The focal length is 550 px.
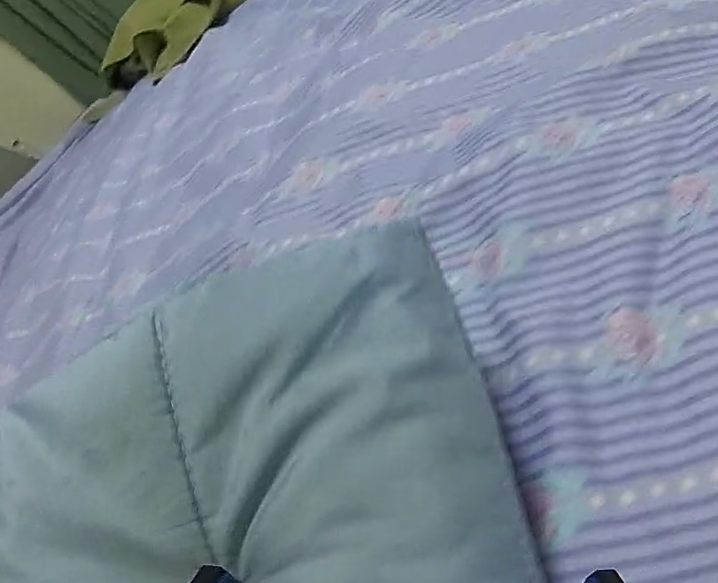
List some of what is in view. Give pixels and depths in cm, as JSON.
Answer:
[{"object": "folded pants", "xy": [310, 506], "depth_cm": 11.0}]

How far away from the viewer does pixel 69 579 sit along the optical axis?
0.12 meters

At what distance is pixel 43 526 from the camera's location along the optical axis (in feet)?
0.40

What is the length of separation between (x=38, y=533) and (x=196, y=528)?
0.174ft

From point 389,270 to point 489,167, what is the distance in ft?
0.40

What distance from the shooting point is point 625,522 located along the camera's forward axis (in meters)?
0.13

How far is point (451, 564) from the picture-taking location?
0.322 feet

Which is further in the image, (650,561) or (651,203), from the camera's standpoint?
(651,203)

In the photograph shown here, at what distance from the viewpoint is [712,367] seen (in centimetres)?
13.7

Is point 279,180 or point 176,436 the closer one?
point 176,436

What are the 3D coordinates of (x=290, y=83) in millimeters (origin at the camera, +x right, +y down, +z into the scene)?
(-56, -170, 418)

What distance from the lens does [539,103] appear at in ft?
0.80

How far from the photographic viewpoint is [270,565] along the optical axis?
0.11 meters

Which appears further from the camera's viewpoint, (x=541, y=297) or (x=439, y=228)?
(x=439, y=228)

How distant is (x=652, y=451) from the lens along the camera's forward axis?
134 mm

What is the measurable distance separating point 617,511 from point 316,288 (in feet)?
0.33

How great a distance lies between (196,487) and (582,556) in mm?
105

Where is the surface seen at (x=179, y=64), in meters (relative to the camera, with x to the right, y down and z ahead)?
(-0.321, -0.423, 0.892)
